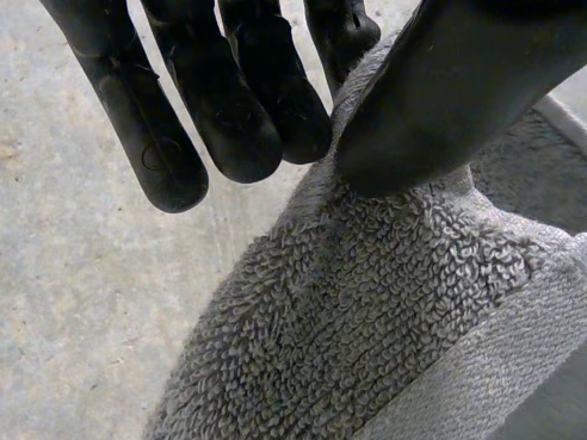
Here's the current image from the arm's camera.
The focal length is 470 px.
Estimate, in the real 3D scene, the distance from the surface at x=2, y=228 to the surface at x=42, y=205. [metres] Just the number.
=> 0.049
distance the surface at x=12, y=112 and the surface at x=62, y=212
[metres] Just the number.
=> 0.135
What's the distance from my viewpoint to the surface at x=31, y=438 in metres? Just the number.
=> 0.579
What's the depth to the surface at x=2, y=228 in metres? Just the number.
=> 0.571
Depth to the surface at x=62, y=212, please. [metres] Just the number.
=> 0.600
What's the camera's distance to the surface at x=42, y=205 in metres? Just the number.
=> 0.590
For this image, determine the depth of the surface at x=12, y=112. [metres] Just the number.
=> 0.578
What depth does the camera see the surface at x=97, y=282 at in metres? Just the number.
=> 0.617
